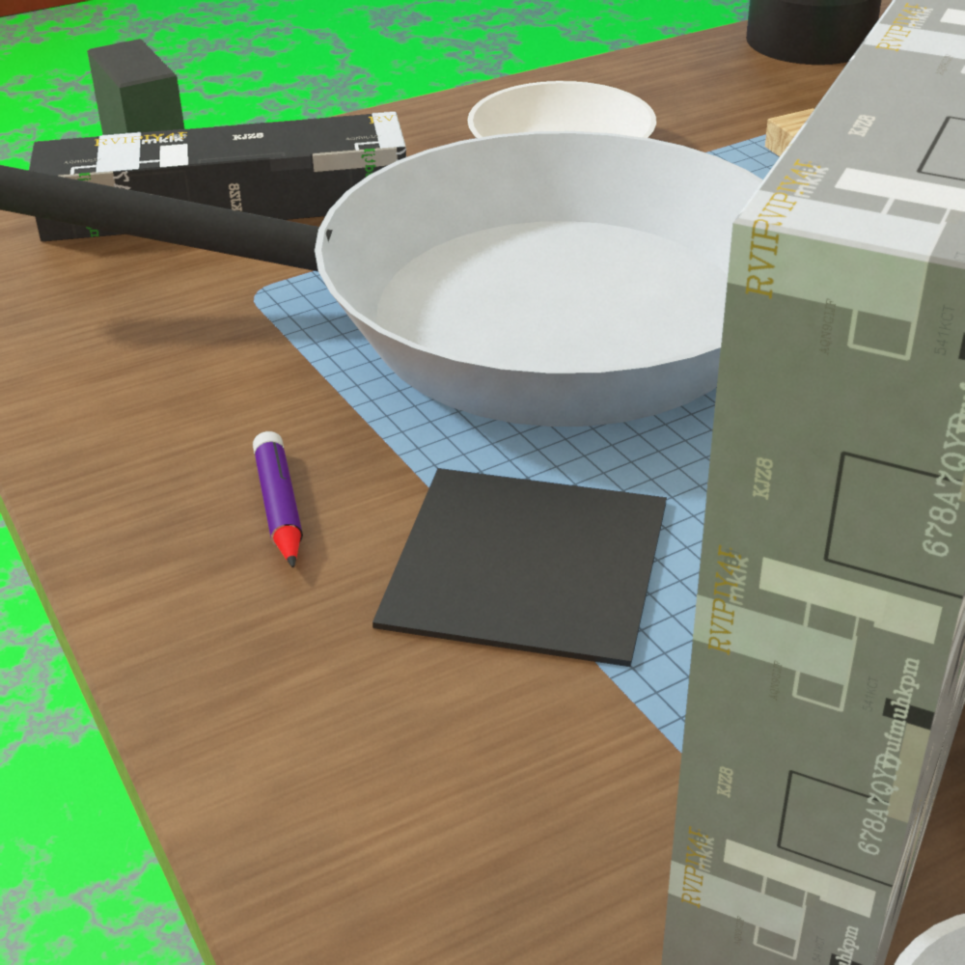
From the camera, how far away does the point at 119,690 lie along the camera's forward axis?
54.7 cm

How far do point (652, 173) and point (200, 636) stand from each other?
1.256 feet

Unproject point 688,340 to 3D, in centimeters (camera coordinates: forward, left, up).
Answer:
(72.2, -10.0, 6.9)

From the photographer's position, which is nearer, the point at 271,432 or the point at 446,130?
the point at 271,432

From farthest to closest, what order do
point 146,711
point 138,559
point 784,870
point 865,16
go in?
point 865,16
point 138,559
point 146,711
point 784,870

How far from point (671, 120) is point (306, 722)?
53.9cm

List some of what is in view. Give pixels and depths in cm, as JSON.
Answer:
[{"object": "tile", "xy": [526, 566], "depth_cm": 59.3}, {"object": "marker", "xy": [278, 494], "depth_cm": 61.7}]

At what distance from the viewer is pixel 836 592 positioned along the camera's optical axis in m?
0.300

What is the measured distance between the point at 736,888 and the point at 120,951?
1.219m

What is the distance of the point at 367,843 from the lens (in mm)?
490

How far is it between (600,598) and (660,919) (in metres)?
0.145

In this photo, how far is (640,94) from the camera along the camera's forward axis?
964 millimetres

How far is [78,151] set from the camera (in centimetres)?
82.1

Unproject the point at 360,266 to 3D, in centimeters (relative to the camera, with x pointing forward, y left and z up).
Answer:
(75.0, 6.2, 10.9)

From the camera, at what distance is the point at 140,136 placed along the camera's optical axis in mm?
835

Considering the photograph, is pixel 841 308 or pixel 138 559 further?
pixel 138 559

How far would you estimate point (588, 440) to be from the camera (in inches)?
26.18

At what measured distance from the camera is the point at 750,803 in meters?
0.347
